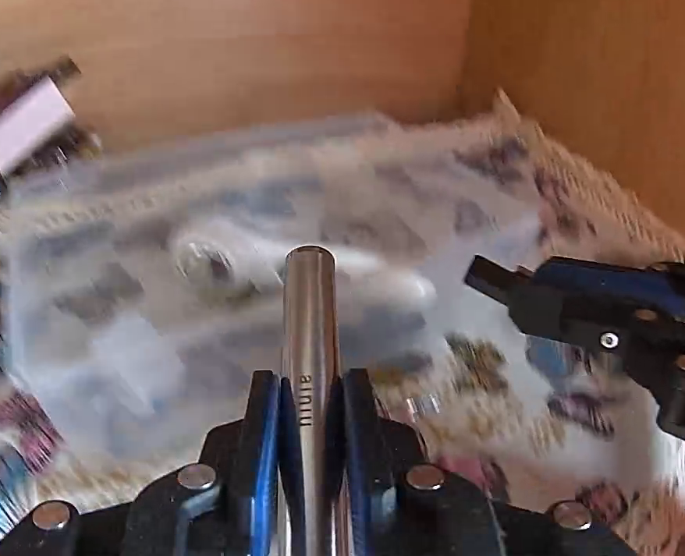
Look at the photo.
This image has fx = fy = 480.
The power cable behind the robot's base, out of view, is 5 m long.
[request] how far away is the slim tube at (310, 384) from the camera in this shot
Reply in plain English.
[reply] About 11.6 cm from the camera.
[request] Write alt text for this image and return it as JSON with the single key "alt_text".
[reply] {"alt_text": "Blurry wrist-camera view of a black and blue gripper holding a metal cylinder above a patterned cloth, with a translucent plastic item and a second gripper nearby."}
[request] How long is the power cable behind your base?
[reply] 5 m long.
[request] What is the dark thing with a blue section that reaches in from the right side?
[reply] It looks like part of another robot gripper.
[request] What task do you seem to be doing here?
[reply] You seem to be picking up or moving a shiny metal cylinder with your gripper.
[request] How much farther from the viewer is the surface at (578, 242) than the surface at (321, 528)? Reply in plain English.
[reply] Looks like 27.2 cm.
